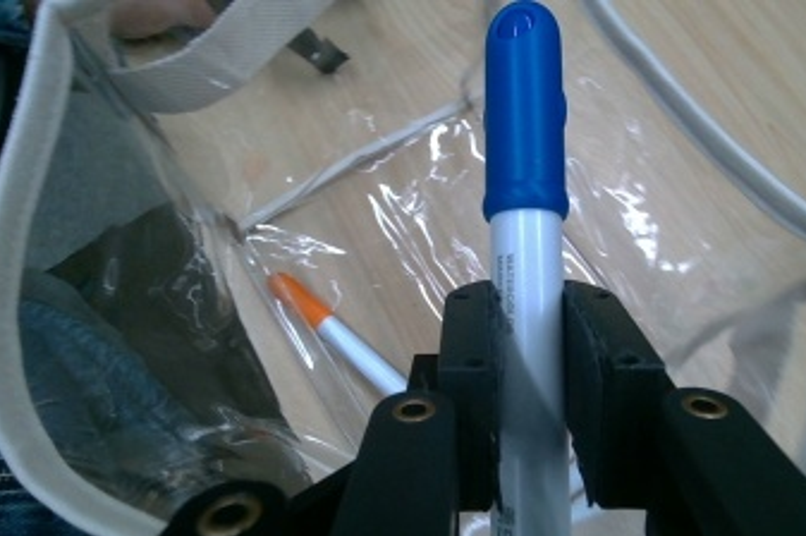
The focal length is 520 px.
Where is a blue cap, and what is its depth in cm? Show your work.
Position in the image: (524, 108)
Edge pixels: (484, 110), (565, 110)
Size in pixels = 565 - 484 = 81 px
True size ~ 2.1 cm
Distance = focal length * true size / size in pixels = 520 * 2.1 / 81 = 13.5 cm
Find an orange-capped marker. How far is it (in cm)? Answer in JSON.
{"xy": [324, 326], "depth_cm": 31.7}
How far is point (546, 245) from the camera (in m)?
0.114
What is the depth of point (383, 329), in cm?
33.3
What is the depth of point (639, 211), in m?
0.375
